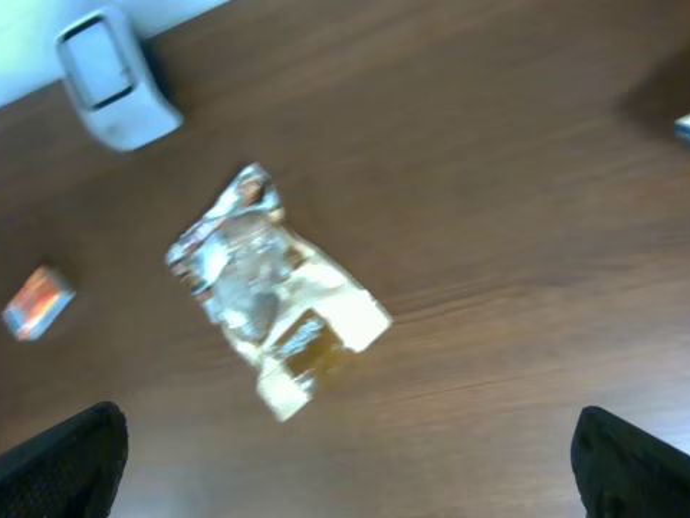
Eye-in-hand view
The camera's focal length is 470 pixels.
<question>Let me know the depth of the point at [258, 187]. Measure in cm. Return JSON.</question>
<answer>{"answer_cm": 50.9}</answer>
<question>Let me know the depth of the point at [503, 95]. Measure in cm. Return JSON.</question>
<answer>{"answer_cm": 45.9}</answer>
<question>Let me know the depth of the point at [227, 369]. Measure in cm. Return JSON.</question>
<answer>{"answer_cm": 51.1}</answer>
<question>Let me know the depth of the point at [206, 453]. Measure in cm. Return JSON.</question>
<answer>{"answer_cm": 50.8}</answer>
<question>Let me know the depth of the point at [483, 148]. Measure in cm. Return JSON.</question>
<answer>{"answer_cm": 45.9}</answer>
<question>Let me know the depth of the point at [460, 45]. Measure in cm. Return JSON.</question>
<answer>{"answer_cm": 47.7}</answer>
